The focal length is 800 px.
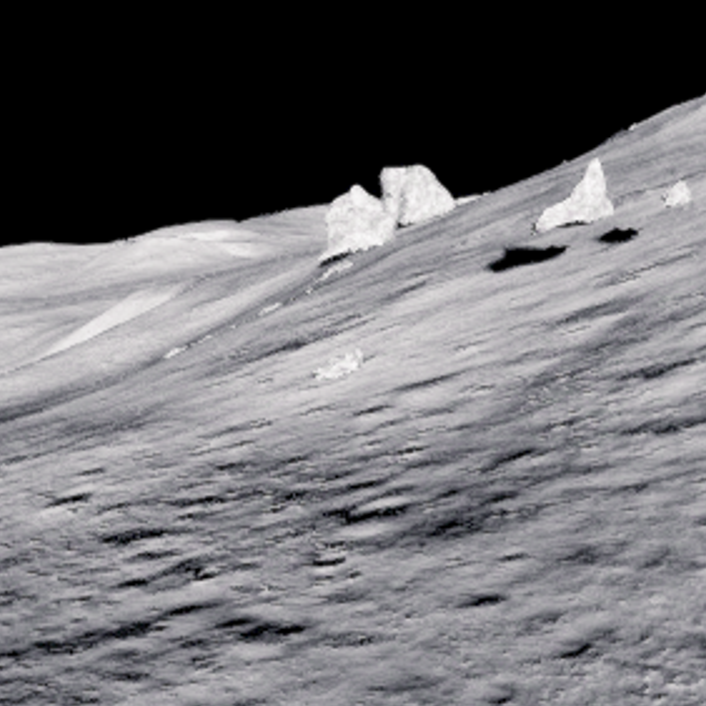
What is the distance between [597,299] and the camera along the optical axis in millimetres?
28789

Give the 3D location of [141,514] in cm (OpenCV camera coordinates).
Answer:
(-569, 433, 2073)

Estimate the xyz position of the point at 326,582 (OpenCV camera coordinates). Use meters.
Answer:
(-0.47, 4.15, 14.00)

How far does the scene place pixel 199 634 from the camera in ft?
42.5

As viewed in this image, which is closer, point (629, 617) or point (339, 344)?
point (629, 617)

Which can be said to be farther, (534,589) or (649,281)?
(649,281)

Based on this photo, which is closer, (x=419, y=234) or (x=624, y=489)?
(x=624, y=489)

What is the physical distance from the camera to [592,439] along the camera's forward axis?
17.8 m

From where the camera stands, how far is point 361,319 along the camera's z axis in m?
38.8

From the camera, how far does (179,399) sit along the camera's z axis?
35.4m

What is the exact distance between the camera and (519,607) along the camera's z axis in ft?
38.3

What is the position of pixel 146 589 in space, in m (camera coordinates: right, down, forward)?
(-4.23, 4.82, 15.51)

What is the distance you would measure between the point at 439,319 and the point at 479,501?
18.2 meters

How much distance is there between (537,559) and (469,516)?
8.21 feet

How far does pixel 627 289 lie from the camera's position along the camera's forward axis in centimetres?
2871

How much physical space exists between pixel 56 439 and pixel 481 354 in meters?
19.6

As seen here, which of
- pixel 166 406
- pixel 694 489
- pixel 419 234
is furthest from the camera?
pixel 419 234

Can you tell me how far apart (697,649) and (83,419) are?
33350mm

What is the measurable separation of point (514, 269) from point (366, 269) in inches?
803

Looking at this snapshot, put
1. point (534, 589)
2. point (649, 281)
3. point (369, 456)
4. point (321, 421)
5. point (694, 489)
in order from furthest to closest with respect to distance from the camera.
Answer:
point (649, 281), point (321, 421), point (369, 456), point (694, 489), point (534, 589)

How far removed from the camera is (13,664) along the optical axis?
13224mm

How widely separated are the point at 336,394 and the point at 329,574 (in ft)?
45.4

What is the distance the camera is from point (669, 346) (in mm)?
22121
